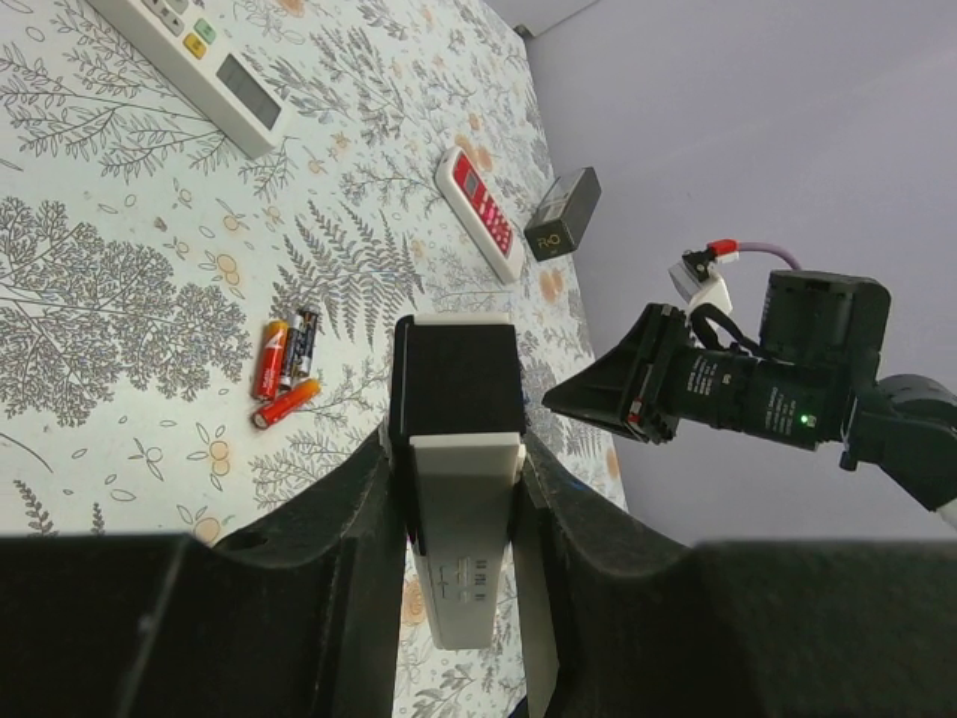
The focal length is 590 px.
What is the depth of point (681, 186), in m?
0.749
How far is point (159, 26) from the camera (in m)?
0.272
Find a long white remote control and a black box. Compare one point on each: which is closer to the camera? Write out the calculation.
Long white remote control: pixel (171, 30), depth ~ 27.6 cm
Black box: pixel (557, 228), depth ~ 63.1 cm
Comparison: 27.6 < 63.1
Closer: long white remote control
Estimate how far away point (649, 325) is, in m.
0.460
